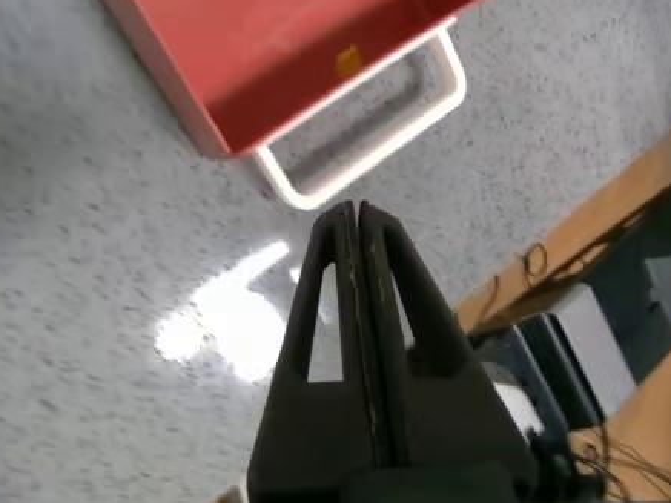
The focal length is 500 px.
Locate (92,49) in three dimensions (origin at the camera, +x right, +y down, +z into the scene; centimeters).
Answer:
(-13.2, -11.0, 26.1)

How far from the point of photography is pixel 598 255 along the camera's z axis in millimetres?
525

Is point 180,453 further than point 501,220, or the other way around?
point 501,220

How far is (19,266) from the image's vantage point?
10.15 inches

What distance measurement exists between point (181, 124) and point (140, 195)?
0.048 m

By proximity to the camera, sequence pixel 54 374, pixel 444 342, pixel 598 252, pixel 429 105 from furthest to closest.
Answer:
pixel 598 252, pixel 429 105, pixel 54 374, pixel 444 342

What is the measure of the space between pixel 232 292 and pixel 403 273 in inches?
9.02

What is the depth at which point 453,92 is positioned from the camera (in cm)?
32.6

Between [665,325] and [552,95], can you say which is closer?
[552,95]

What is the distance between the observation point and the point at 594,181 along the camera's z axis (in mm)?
451

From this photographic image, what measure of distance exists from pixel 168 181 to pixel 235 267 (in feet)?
0.219

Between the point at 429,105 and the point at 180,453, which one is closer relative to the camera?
the point at 180,453

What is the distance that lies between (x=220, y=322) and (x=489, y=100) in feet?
0.860

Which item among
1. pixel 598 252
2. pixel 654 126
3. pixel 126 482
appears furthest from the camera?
pixel 598 252

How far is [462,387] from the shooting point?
0.075 meters

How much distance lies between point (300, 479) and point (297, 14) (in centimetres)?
30.4

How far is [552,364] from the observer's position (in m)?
0.498

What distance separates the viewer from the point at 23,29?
0.246 m

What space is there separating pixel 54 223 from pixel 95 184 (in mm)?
30

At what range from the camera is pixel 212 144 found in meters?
0.254

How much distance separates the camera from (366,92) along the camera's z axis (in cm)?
33.8

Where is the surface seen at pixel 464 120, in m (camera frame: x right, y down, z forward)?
(0.097, -0.100, 0.378)

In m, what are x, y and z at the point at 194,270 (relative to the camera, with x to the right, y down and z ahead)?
(-0.086, 0.012, 0.300)
